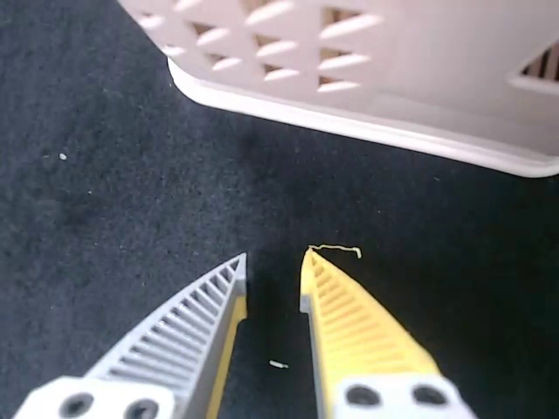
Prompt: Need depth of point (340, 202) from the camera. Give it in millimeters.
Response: ~140 millimeters

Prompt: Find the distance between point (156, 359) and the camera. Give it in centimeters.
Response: ~8.8 centimeters

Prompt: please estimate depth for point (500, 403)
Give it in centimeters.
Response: ~13.0 centimeters

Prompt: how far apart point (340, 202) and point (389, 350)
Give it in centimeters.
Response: ~6.7 centimeters

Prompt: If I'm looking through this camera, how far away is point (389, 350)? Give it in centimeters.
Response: ~8.1 centimeters

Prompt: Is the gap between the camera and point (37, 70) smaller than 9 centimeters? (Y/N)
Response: N

